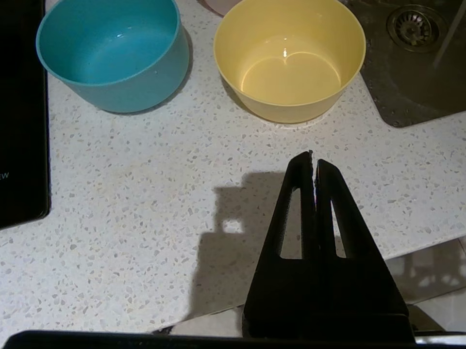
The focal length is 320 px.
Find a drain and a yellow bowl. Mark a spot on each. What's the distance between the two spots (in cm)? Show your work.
Drain: at (416, 24), depth: about 32.2 cm
Yellow bowl: at (291, 41), depth: about 31.1 cm
Offset in the image plane: about 13.2 cm
Depth offset = 32.2 - 31.1 = 1.1 cm
Distance = sqrt(offset in the image plane^2 + depth offset^2) = sqrt(13.2^2 + 1.1^2) = 13.2 cm
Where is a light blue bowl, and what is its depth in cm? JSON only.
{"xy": [111, 44], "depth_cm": 31.2}
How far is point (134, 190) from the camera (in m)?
0.272
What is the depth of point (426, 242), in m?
0.249
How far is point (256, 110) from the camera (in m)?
0.271
